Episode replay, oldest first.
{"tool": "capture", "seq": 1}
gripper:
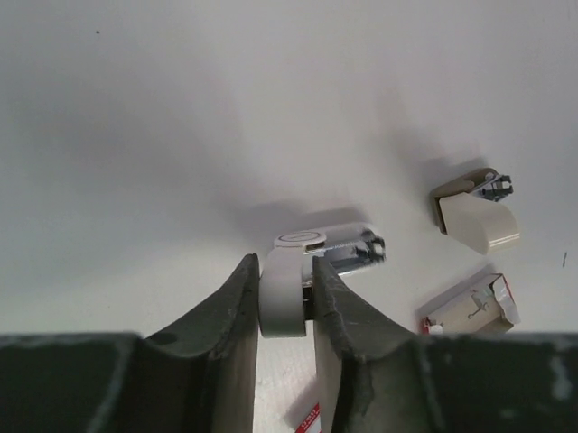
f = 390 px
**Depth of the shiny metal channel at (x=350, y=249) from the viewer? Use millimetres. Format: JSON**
{"result_mm": 189}

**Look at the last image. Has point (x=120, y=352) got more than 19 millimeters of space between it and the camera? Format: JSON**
{"result": true}

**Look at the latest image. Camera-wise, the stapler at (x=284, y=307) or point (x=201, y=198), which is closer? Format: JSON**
{"result": "stapler at (x=284, y=307)"}

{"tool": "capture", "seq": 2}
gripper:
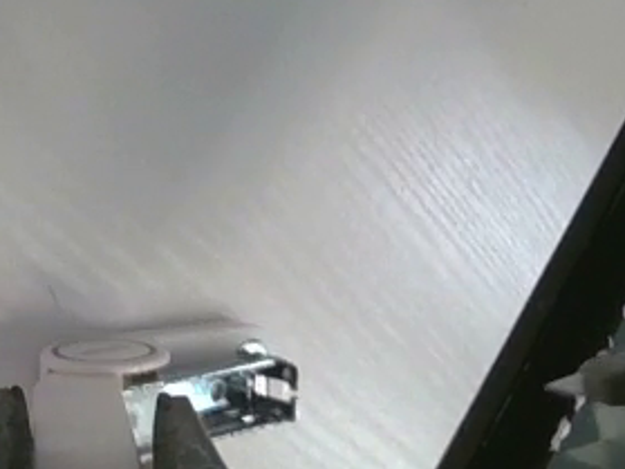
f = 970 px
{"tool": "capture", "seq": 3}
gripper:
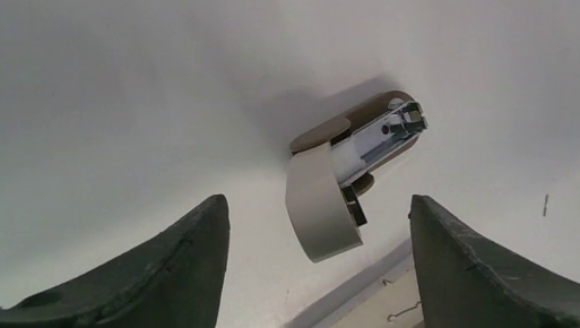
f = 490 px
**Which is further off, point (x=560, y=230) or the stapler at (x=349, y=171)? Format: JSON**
{"result": "point (x=560, y=230)"}

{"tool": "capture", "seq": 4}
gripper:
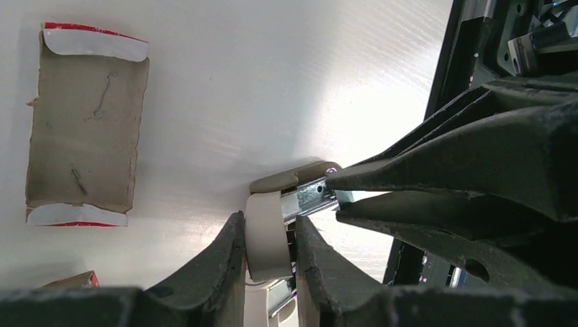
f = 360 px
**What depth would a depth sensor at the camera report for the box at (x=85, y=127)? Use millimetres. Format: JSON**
{"result_mm": 147}

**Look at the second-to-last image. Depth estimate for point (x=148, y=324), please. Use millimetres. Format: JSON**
{"result_mm": 82}

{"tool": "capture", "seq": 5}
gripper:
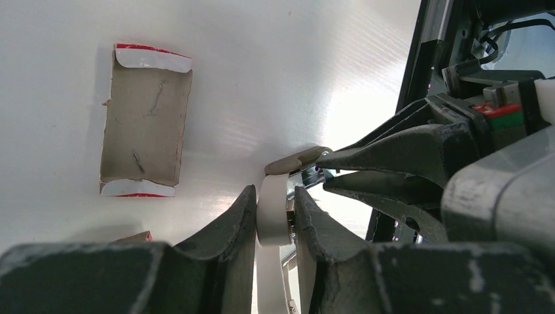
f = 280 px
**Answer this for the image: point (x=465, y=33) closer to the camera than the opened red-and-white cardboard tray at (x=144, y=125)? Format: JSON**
{"result": false}

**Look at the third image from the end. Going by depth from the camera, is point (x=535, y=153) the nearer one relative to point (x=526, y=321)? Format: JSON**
{"result": false}

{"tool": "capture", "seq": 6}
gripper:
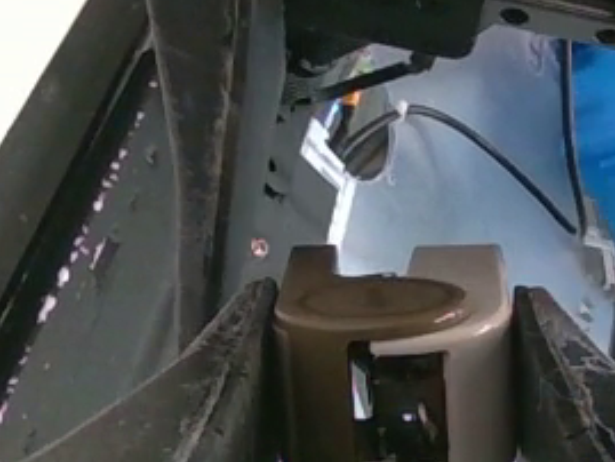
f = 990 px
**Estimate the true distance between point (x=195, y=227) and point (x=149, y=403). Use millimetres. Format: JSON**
{"result_mm": 63}

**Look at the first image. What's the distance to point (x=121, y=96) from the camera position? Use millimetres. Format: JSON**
{"result_mm": 169}

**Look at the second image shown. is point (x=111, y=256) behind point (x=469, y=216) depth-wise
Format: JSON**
{"result": false}

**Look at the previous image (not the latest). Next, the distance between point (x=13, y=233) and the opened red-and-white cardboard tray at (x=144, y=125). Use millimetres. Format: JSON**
{"result_mm": 77}

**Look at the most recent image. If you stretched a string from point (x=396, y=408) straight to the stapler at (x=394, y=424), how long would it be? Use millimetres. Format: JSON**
{"result_mm": 2}

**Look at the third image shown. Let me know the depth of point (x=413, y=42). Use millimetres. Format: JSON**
{"result_mm": 222}

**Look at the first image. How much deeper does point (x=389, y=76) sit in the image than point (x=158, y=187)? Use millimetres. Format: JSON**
{"result_mm": 56}

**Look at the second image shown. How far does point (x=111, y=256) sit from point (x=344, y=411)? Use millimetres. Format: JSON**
{"result_mm": 83}

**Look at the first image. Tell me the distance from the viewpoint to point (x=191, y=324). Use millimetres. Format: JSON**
{"result_mm": 83}

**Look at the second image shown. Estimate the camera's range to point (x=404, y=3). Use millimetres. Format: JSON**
{"result_mm": 255}

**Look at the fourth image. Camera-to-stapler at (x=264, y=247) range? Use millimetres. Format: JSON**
{"result_mm": 132}

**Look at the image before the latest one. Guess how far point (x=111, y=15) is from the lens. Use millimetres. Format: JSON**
{"result_mm": 140}

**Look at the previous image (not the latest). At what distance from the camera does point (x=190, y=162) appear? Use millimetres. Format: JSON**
{"result_mm": 171}

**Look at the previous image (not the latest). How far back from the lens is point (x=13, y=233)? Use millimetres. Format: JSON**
{"result_mm": 131}

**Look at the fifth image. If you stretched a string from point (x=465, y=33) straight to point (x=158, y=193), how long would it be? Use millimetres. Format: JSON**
{"result_mm": 350}

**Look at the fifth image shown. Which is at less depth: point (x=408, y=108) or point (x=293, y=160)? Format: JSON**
{"result": "point (x=408, y=108)"}

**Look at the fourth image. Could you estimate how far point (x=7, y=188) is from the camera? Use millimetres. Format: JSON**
{"result_mm": 135}

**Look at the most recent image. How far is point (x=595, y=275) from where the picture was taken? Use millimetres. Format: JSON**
{"result_mm": 765}

